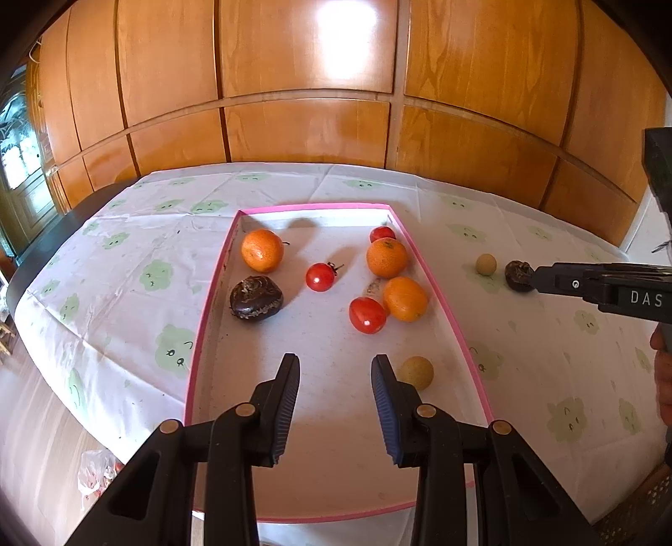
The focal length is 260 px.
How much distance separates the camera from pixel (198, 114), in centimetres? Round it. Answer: 45 centimetres
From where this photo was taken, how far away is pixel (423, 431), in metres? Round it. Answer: 0.07 metres
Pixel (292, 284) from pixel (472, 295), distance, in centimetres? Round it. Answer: 19 centimetres
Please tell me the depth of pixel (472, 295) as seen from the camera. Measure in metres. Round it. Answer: 0.25 metres
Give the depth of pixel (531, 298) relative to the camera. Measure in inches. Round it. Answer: 10 inches
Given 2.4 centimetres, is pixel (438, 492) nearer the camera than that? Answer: no
